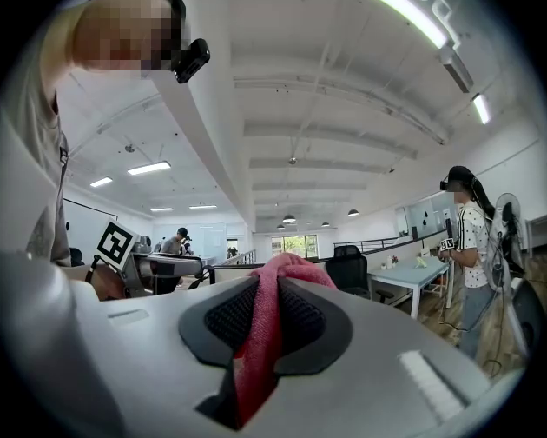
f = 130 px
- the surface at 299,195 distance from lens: 6.141 m
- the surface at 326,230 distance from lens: 6.654 m
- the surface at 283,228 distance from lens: 6.549 m
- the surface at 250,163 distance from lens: 3.775 m
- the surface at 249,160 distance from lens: 3.746 m
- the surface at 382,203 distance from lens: 4.562 m
